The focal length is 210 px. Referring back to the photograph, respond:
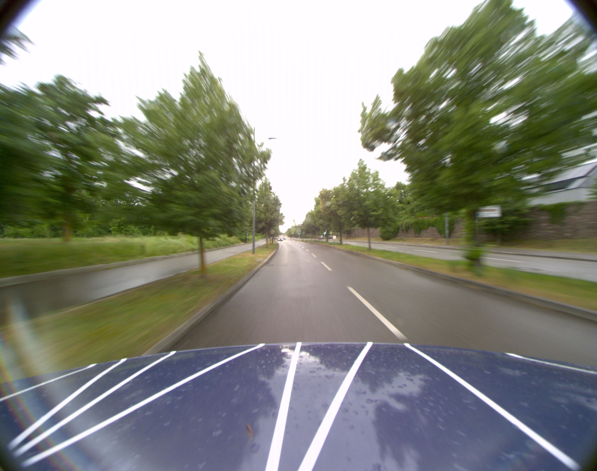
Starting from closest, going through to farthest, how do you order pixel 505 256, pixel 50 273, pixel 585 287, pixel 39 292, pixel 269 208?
pixel 585 287 < pixel 39 292 < pixel 50 273 < pixel 505 256 < pixel 269 208

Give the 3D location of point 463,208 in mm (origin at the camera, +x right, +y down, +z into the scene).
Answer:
(6087, -1100, 7781)

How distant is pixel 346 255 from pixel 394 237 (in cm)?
2721

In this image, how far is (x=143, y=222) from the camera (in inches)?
202

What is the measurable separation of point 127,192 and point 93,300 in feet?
9.33

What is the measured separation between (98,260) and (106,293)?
498 centimetres

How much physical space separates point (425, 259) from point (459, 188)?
6.70 meters

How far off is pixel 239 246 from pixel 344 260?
2057 cm

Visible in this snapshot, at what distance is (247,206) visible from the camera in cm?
773

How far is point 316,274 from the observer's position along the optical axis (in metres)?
9.05

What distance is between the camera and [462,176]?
6.29 m

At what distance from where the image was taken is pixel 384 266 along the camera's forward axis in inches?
411

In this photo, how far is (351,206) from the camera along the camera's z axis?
53.1 feet

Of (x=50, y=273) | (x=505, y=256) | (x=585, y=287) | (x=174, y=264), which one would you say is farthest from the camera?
(x=505, y=256)

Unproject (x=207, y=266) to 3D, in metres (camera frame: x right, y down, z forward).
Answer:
(-4.66, 1.48, 10.64)

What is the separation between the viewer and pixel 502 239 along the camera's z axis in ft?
67.5

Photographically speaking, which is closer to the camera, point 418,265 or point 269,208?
point 418,265

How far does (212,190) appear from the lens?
5480 millimetres

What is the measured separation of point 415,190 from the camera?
7.41 m

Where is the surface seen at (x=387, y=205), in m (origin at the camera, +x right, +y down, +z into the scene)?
(6.37, -2.36, 15.30)

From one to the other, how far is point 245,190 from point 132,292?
4.51 metres

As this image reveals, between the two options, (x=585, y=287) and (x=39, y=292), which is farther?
(x=39, y=292)

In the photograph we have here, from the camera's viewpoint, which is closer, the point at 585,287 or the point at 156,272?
the point at 585,287
